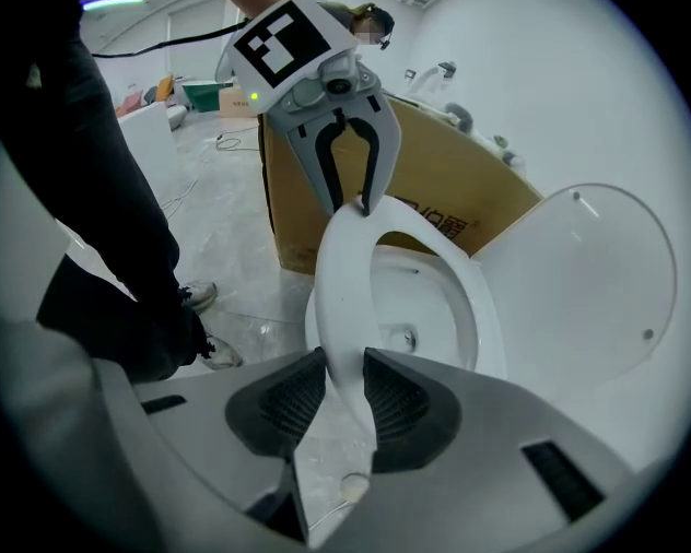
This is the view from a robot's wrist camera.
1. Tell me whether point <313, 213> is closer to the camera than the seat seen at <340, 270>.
no
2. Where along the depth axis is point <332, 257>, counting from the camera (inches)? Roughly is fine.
about 6 in
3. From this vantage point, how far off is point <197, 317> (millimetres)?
about 500 mm
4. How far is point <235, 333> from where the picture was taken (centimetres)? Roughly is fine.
about 60 cm
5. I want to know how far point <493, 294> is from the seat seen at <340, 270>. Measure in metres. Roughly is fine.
about 0.42 m
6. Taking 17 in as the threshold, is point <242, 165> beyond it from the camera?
yes
